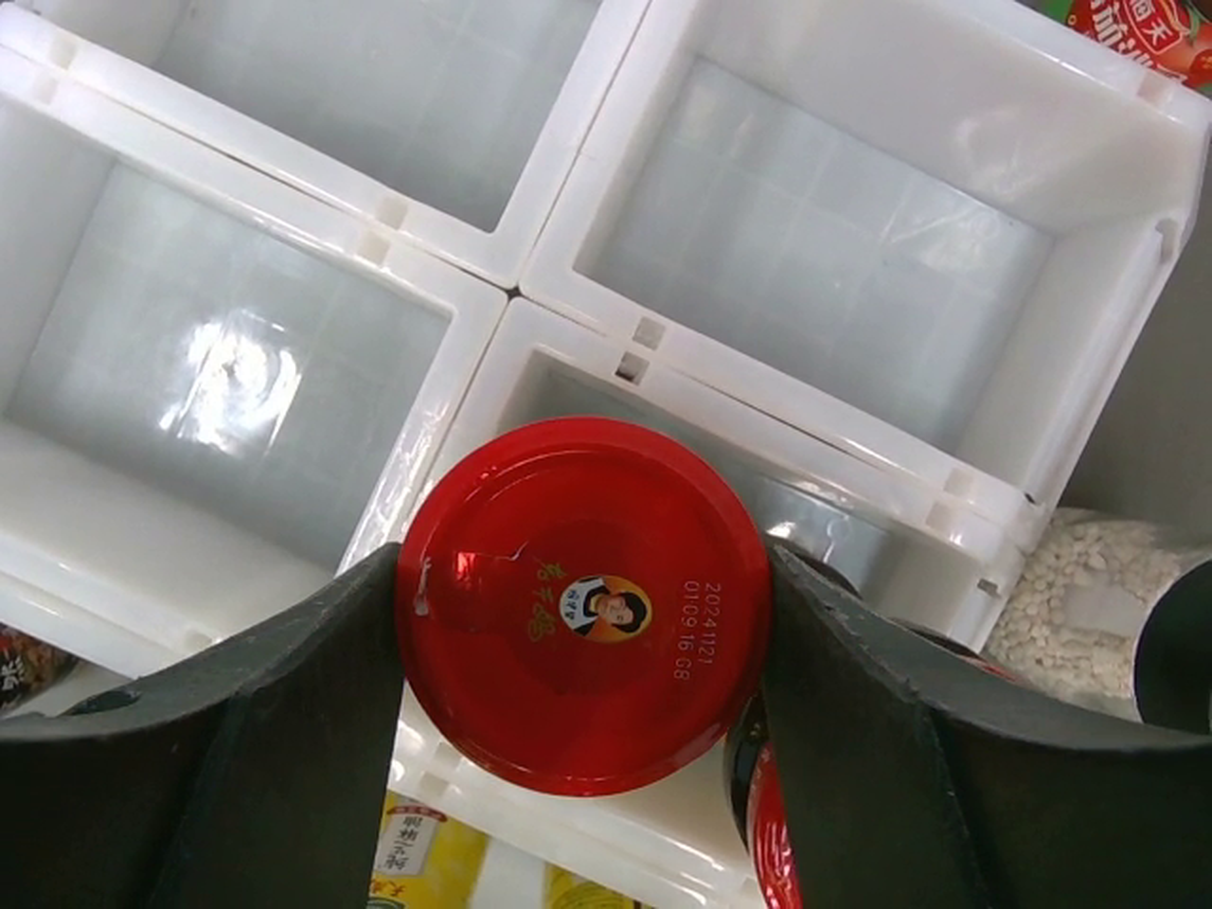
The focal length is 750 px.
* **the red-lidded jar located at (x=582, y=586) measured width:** 0.063 m
